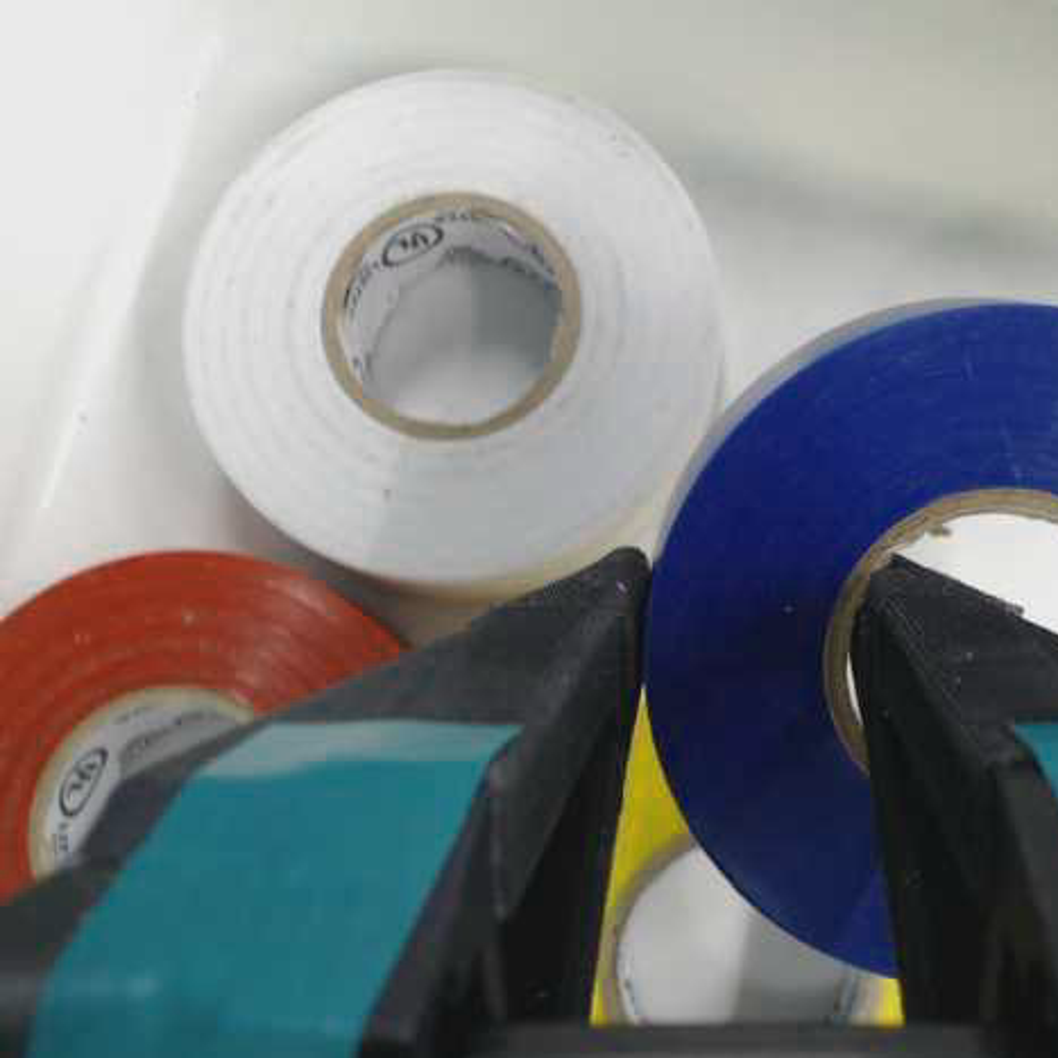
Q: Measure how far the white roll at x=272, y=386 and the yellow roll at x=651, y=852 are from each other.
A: 8.3 cm.
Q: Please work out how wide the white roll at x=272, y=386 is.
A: 7.6 cm.
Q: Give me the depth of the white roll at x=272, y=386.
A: 20.1 cm.
